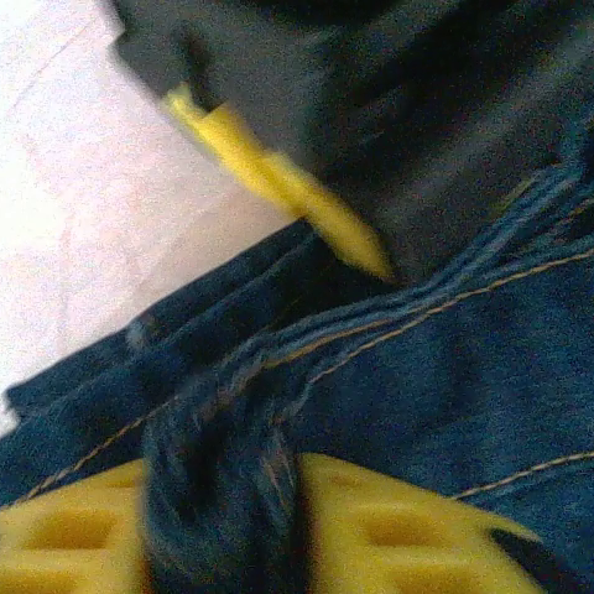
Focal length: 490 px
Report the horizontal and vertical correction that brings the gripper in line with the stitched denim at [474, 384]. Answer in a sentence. Go 59 millimeters to the right and 2 millimeters up.
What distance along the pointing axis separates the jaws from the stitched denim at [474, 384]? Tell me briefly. 29 millimeters or so.
